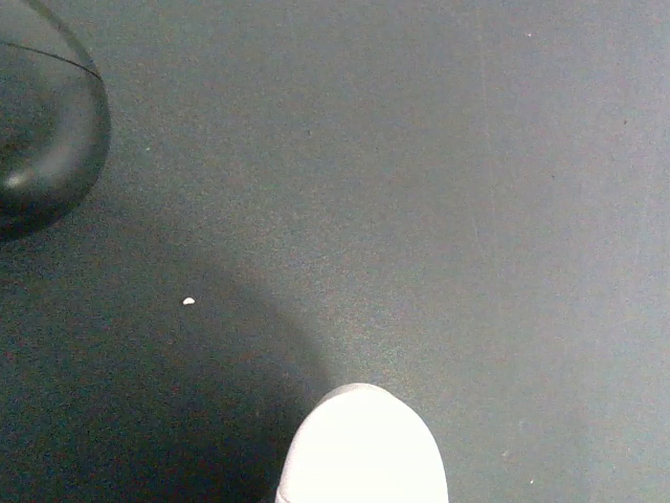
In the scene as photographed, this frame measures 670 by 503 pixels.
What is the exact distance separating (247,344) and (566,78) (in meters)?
0.204

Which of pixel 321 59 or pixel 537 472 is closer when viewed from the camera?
pixel 321 59

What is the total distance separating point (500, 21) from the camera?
0.180 metres

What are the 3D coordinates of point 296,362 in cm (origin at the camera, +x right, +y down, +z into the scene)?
(-0.9, 2.7, 11.3)

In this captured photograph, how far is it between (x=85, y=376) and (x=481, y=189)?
138 mm

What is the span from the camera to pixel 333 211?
0.122m

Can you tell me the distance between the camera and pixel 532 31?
197 millimetres

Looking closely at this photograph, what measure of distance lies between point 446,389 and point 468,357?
1.5cm

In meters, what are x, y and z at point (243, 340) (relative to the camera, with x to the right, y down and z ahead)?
(-0.021, 0.020, 0.104)

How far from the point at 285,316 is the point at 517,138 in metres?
0.130

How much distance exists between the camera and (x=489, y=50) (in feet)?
0.571

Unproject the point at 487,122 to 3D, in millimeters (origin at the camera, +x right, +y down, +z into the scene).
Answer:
(58, -49, 171)

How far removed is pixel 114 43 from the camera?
0.089 metres

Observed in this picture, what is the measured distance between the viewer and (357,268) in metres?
0.127

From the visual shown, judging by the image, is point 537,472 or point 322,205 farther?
point 537,472

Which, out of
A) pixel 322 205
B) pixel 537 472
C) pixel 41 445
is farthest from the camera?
pixel 537 472

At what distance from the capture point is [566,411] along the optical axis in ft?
0.680

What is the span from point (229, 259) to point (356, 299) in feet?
0.129

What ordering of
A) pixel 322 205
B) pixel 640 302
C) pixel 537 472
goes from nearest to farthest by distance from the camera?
pixel 322 205
pixel 537 472
pixel 640 302

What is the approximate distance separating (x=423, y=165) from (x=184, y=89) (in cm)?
7.8

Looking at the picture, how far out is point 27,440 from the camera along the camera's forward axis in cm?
7.8

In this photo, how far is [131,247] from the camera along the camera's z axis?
0.089 m

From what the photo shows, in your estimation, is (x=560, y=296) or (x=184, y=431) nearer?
(x=184, y=431)
